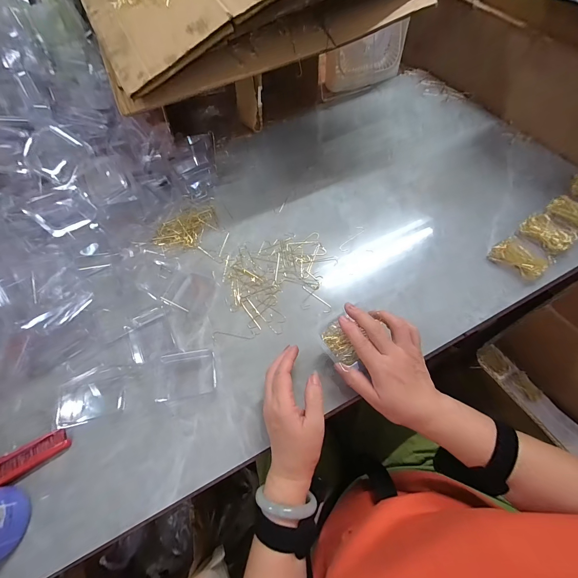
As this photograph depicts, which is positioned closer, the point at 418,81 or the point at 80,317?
the point at 80,317

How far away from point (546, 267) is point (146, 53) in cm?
67.6

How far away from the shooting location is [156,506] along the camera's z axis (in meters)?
0.339

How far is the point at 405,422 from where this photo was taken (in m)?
0.333

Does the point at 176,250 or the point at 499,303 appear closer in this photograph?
the point at 499,303

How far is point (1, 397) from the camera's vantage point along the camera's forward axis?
394 mm

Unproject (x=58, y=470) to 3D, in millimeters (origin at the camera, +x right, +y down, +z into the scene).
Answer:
(-290, 228, 362)

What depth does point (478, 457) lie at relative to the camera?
31.6 centimetres

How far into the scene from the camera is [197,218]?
542mm

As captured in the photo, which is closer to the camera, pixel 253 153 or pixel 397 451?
pixel 397 451

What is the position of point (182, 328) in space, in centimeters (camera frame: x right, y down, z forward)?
(-16.4, 6.1, 44.1)

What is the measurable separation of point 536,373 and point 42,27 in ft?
4.617

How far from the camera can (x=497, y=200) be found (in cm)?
54.8

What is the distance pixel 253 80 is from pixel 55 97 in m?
0.370

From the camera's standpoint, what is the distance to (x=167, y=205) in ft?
1.793

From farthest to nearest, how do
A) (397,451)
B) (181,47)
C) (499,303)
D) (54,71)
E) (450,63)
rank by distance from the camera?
(450,63) → (54,71) → (397,451) → (499,303) → (181,47)

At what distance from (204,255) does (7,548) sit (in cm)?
42.2

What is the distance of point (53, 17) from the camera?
0.592 metres

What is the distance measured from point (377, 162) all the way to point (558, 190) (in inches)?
13.12

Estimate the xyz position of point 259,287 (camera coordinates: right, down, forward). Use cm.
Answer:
(-4.8, -0.3, 46.8)

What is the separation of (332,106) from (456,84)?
0.314 metres

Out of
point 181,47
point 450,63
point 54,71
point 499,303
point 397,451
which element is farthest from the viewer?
point 450,63

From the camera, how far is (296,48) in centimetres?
44.9
